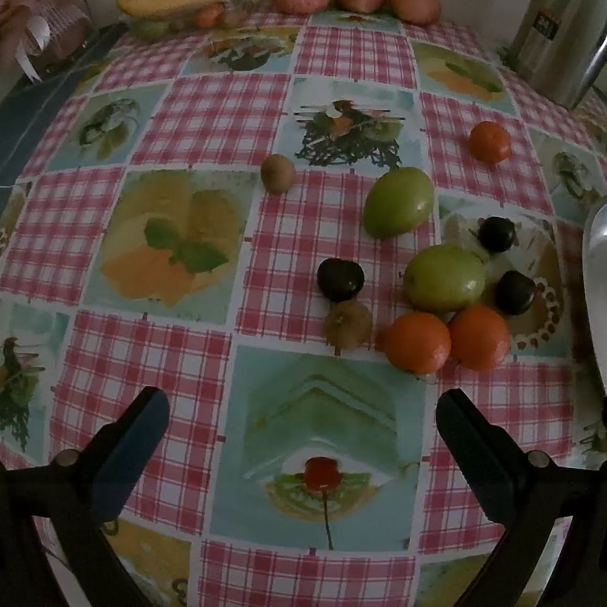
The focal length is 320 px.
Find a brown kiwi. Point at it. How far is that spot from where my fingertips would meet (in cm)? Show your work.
Where the fingertips would meet: at (299, 377), depth ≈ 13.1 cm
Brown kiwi: at (348, 323), depth ≈ 16.7 cm
Forward = object depth − fingertip depth = 16.7 − 13.1 = 3.6 cm
Right of the fingertips ≈ 2.6 cm
Down from the fingertips ≈ -1.9 cm
Distance = √(forward² + right² + down²) = √(3.6² + 2.6² + (-1.9)²) = 4.8 cm
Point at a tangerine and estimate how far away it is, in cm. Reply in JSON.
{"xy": [479, 333], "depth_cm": 15.2}
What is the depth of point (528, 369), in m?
0.175
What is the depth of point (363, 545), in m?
0.138
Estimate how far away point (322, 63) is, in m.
0.265
